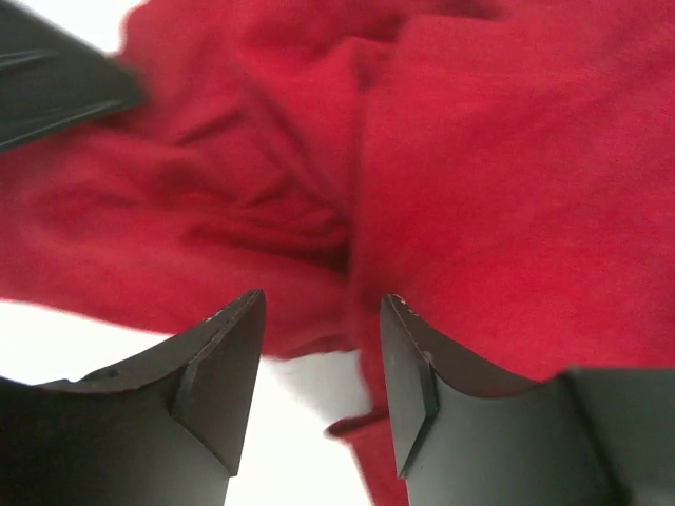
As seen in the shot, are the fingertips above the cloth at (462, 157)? no
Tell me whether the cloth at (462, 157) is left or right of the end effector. right
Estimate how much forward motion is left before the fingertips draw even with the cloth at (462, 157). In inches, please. ~2.0 inches
